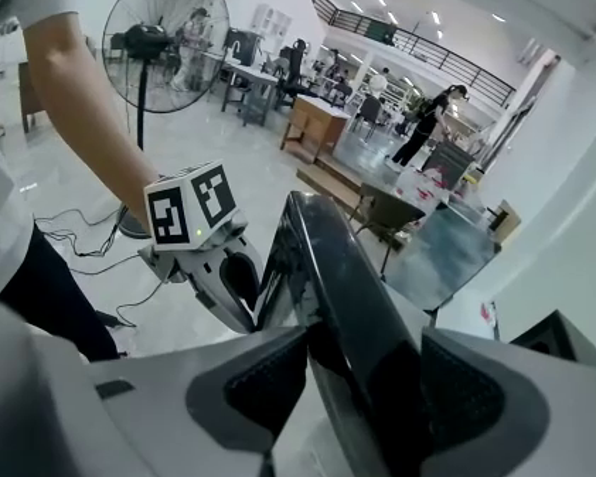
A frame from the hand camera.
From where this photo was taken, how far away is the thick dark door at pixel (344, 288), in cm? approx. 11.5 cm
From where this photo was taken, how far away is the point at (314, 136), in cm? approx. 253.1 cm
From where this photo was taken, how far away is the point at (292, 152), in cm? approx. 287.5 cm
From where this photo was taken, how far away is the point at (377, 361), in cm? approx. 9.4 cm
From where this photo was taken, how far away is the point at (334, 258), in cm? approx. 12.4 cm
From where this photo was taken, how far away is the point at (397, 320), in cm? approx. 10.3 cm
